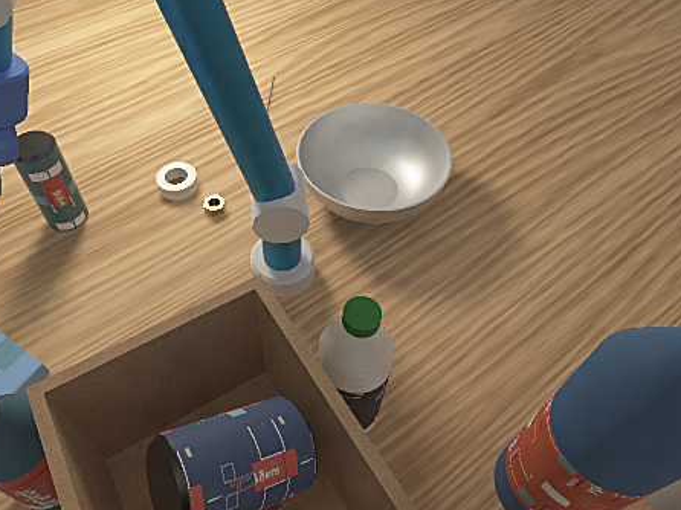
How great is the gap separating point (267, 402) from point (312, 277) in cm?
24.7

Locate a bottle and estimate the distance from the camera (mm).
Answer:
(358, 358), 448 mm

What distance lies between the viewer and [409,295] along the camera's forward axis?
2.211 ft

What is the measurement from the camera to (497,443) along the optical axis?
0.578 m

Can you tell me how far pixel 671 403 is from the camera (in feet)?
1.089

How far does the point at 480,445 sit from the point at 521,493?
7.9cm

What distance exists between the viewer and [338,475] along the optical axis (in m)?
0.498

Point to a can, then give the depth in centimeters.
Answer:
(229,468), 37.9 centimeters

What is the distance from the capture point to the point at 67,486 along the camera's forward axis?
1.206 feet

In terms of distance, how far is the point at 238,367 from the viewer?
558mm

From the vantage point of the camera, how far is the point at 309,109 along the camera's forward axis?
2.843 ft

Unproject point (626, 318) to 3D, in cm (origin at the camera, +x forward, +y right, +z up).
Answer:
(67.3, 32.9, -7.2)

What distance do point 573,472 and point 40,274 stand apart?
0.603 metres

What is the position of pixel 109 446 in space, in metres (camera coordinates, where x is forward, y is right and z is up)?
(0.522, -0.221, -0.183)

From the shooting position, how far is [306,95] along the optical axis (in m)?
0.886
